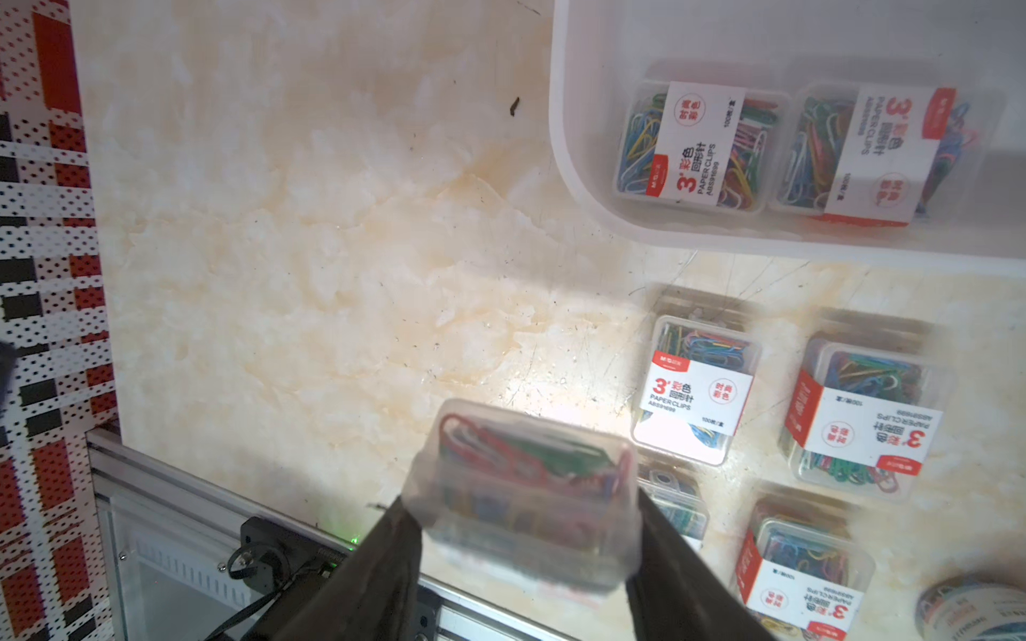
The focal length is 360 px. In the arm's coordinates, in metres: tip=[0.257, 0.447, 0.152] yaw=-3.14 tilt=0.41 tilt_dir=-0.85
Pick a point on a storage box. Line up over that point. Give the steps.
Storage box: pixel (565, 163)
Going straight down, the gripper lands at: (519, 519)
Error right in the picture ≈ -0.002 m
Error up in the picture ≈ 0.099 m
Picture right, in the arm's axes = (cos(yaw), sin(yaw)) = (cos(-3.14), sin(-3.14)) = (-1.000, -0.002)
Picture up, in the arm's axes = (-sin(yaw), cos(yaw)) = (0.002, -1.000)
Move = error right · picture right + error up · picture up = -0.002 · (-1.000, -0.002) + 0.099 · (0.002, -1.000) = (0.002, -0.099) m
Goal = tip + move = (0.257, 0.447) + (0.002, -0.099) = (0.259, 0.348) m
Length of the move = √(0.002² + (-0.099)²) = 0.099 m
Already lined up (within 0.02 m)? 0.099 ≥ 0.02, so no
